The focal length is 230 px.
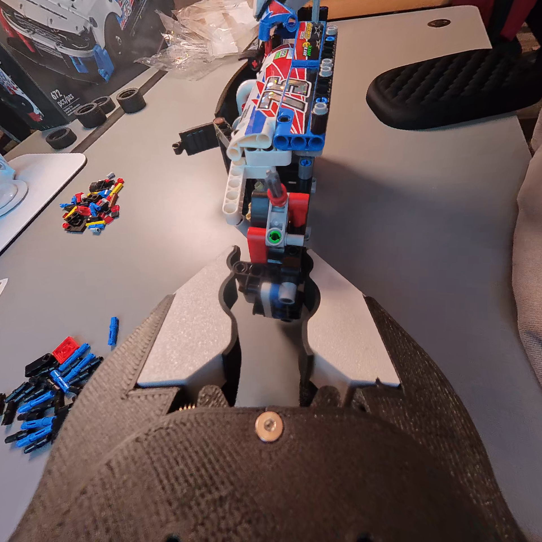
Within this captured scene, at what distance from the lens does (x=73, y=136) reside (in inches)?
15.27

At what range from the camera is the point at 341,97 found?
13.05 inches

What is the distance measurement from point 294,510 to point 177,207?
278mm

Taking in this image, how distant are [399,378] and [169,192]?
29.7 centimetres

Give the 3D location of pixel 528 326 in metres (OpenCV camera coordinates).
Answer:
(0.166, 0.036, 0.147)

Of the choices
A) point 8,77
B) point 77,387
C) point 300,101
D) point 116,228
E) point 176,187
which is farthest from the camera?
point 8,77

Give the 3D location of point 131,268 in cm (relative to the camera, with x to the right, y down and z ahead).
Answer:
(-13.9, -0.2, 22.8)

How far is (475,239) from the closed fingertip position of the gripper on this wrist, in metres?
0.172

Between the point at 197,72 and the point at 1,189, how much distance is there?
15.43 inches

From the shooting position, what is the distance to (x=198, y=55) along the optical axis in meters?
0.449

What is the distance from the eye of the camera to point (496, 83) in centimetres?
25.4

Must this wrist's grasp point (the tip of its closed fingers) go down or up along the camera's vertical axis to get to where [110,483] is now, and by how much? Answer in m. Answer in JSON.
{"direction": "down", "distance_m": 0.054}

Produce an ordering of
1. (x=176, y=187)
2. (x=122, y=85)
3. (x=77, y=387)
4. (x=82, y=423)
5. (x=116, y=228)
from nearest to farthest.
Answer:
(x=82, y=423), (x=77, y=387), (x=116, y=228), (x=176, y=187), (x=122, y=85)

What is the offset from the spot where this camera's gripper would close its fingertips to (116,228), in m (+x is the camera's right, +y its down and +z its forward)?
(-0.177, -0.034, 0.108)

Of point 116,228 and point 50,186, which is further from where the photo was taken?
point 50,186

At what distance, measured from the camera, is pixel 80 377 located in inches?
6.87

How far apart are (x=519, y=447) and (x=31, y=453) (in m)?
0.301

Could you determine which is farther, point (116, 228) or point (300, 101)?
point (116, 228)

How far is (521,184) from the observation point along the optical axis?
0.207 meters

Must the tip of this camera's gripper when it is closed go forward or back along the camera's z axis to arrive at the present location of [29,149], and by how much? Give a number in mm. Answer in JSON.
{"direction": "forward", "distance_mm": 249}

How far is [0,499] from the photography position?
0.145m

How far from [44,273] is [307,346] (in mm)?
304

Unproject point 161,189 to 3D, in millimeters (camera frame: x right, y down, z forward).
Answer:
(-137, -103, 286)

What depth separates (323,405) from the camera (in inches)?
2.25

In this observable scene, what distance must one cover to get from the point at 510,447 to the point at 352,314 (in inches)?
5.18

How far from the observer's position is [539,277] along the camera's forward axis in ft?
0.502

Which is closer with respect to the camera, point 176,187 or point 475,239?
point 475,239
